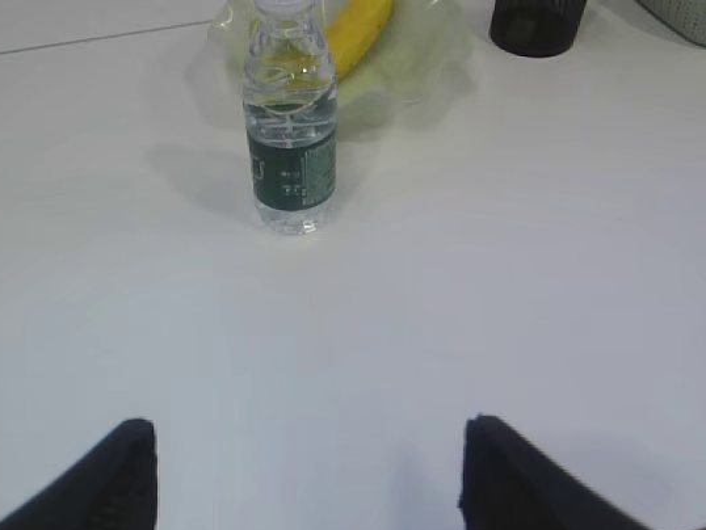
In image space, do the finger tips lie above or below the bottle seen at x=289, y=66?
Below.
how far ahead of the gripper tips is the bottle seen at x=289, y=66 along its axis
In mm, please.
290 mm forward.
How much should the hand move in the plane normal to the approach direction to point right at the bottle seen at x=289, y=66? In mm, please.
8 mm left, 61 mm up.
